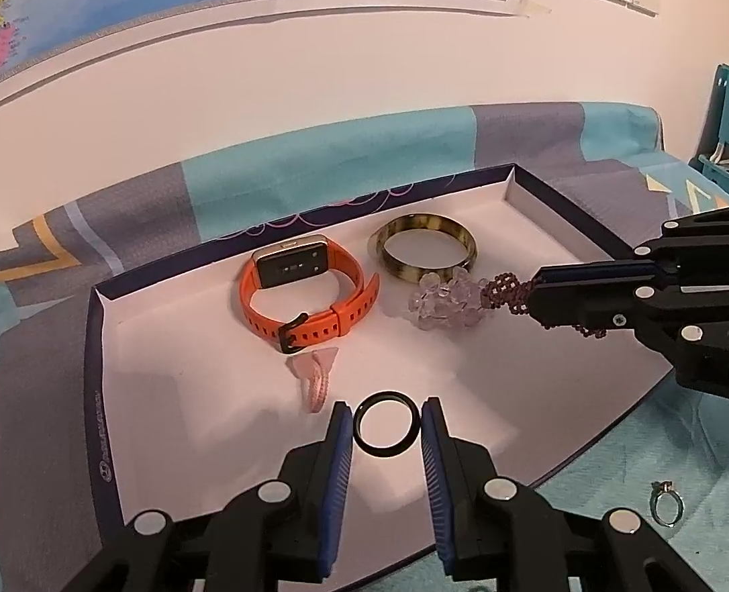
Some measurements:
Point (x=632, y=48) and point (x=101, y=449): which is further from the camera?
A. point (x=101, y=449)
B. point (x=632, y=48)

B.

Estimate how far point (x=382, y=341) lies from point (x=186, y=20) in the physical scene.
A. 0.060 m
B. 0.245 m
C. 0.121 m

B.

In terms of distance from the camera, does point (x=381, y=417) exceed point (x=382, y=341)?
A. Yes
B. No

B.

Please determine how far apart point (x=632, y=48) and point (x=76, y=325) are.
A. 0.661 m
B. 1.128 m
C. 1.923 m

A.

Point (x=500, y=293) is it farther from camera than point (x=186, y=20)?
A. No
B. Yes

A.

